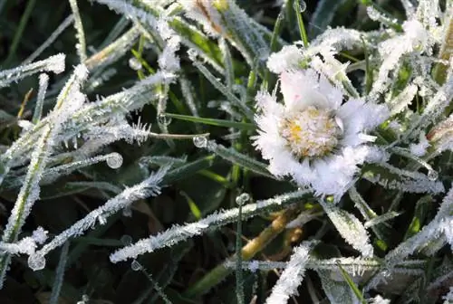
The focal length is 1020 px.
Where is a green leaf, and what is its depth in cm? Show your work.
Location: (214, 121)
Edges: (165, 114), (255, 128)
Apparent size = √((255 - 165)² + (128 - 114)²) = 91 px
Physical size ≈ 1.4 cm
Depth = focal length · physical size / apparent size = 1020 · 1.4 / 91 = 15.7 cm
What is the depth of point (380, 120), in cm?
15.1
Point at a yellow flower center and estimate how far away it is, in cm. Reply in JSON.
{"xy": [311, 132], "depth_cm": 15.1}
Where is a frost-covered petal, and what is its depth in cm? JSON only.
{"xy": [302, 90], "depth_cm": 15.3}
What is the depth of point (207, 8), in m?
0.165
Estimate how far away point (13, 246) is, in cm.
15.3
